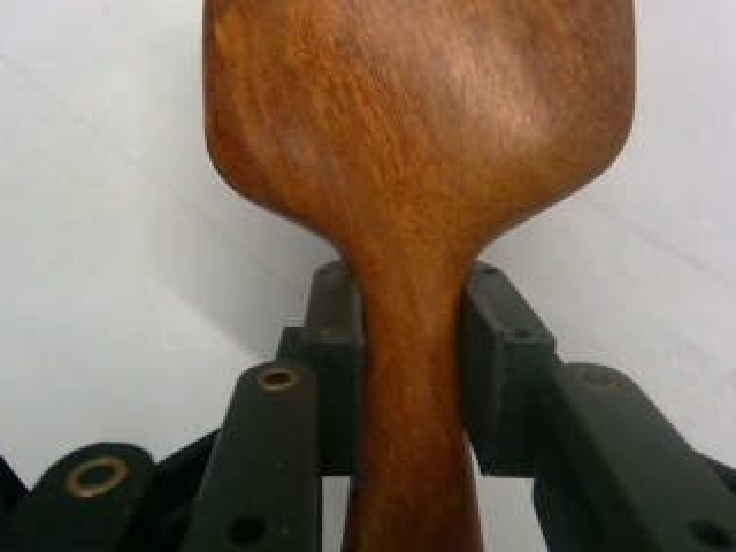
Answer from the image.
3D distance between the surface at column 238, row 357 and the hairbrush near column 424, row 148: 12.0 cm
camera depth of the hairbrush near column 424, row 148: 8.2 cm
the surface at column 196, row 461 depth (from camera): 6.9 cm
